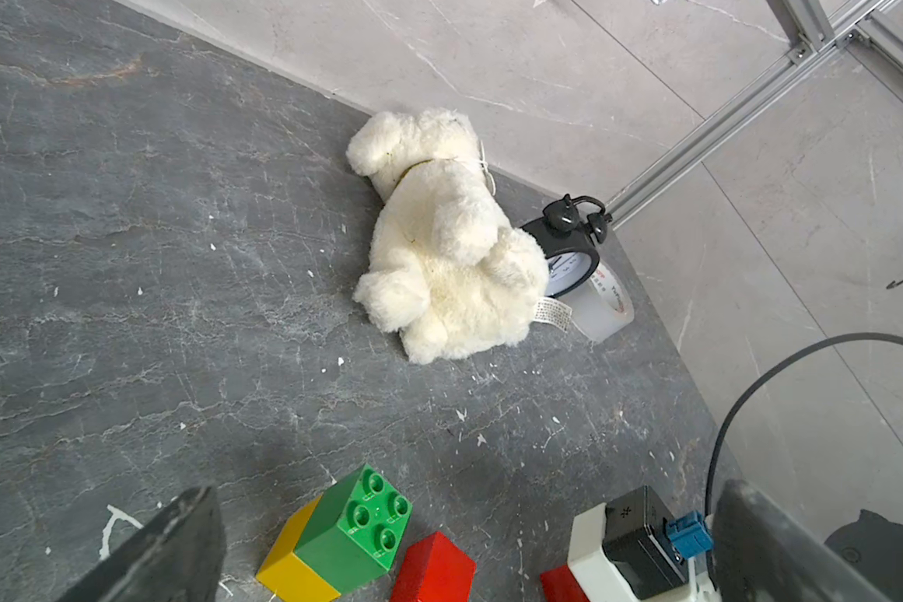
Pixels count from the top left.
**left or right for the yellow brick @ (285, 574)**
left

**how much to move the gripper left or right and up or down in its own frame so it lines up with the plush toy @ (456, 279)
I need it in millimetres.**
left 9, then down 137

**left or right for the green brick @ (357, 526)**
left

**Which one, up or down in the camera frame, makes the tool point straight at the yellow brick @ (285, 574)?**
down

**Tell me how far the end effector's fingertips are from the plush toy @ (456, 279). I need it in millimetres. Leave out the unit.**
323

